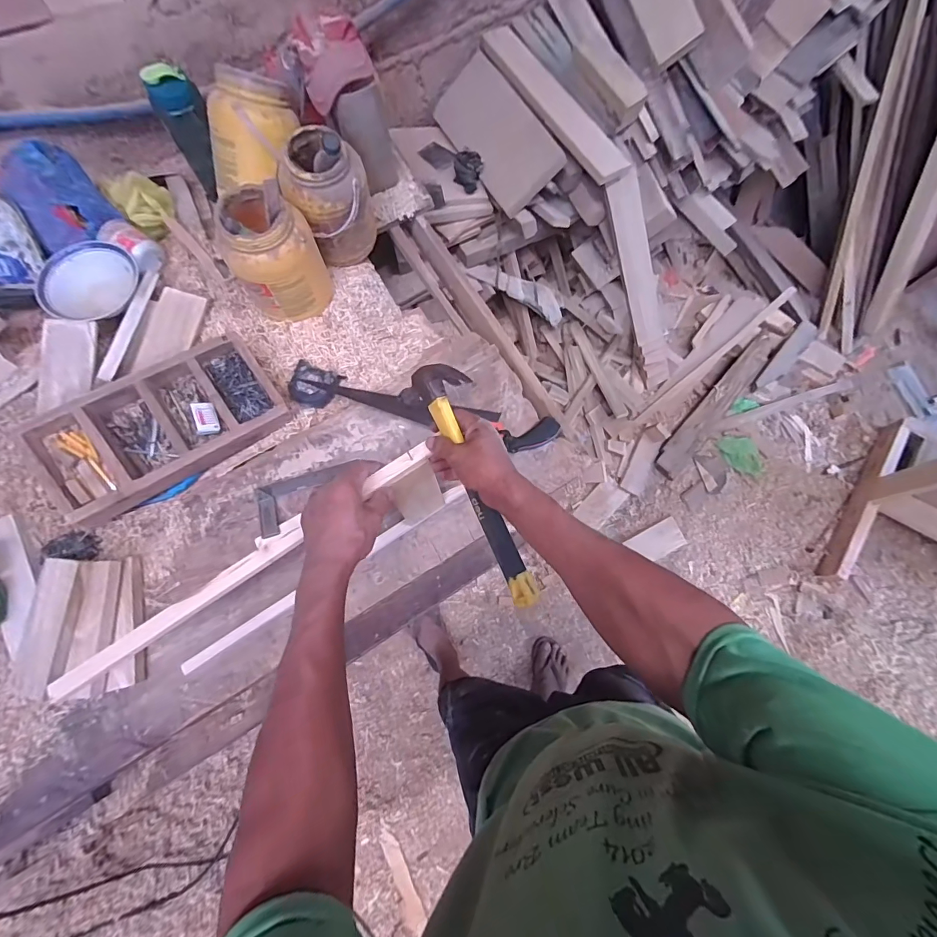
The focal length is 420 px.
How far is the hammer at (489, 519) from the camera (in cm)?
53.8
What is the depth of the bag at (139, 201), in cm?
86.8
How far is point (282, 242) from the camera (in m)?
0.72
